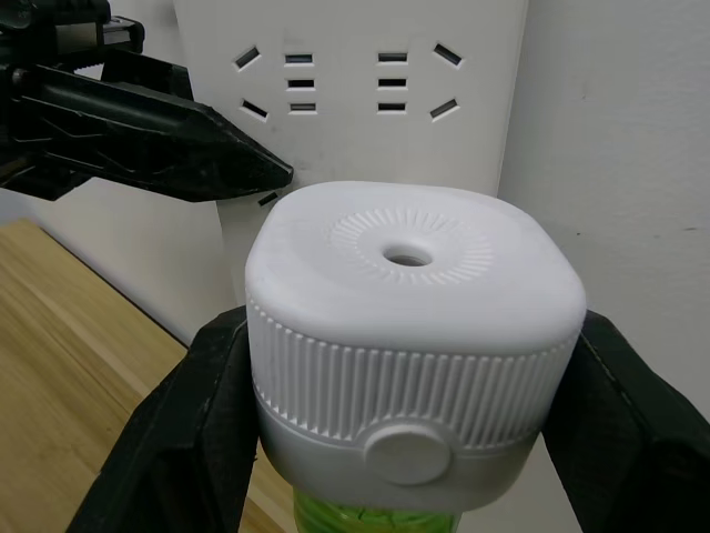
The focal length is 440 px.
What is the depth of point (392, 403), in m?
0.063
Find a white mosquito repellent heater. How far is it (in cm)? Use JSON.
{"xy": [409, 334], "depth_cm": 5.9}
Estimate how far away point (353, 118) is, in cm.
12.7
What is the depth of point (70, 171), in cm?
13.3
